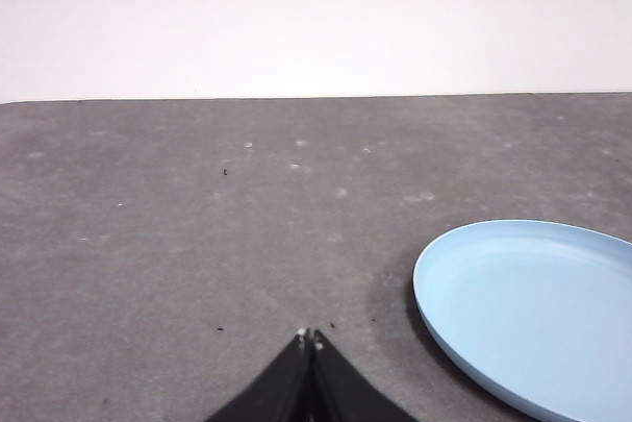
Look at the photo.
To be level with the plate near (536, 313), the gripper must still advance 171 mm.
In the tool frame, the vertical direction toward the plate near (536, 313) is down.
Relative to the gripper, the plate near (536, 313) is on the right.
